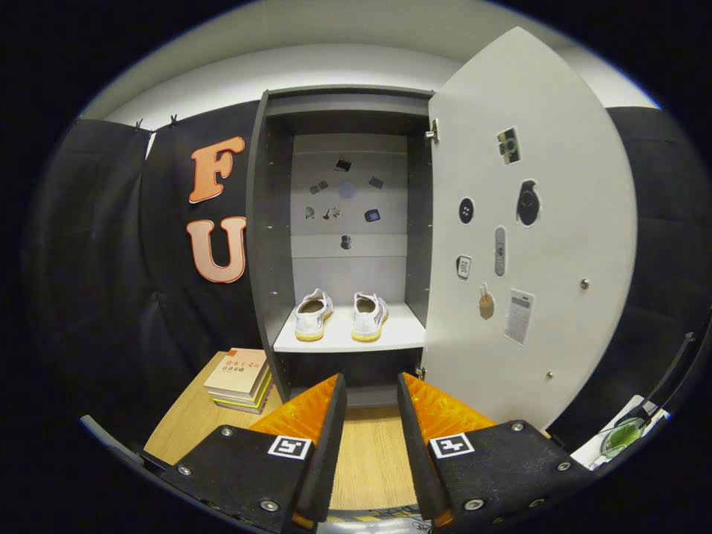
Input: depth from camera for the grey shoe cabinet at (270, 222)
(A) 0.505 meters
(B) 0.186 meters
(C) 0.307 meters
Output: A
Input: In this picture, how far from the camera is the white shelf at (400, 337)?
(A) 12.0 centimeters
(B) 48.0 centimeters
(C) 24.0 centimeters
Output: B
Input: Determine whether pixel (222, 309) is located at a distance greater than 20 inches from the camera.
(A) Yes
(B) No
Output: A
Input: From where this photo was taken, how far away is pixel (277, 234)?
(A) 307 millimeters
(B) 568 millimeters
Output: B
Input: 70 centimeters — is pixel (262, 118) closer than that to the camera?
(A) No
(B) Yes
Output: B
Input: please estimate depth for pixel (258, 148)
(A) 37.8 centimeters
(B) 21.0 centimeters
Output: A
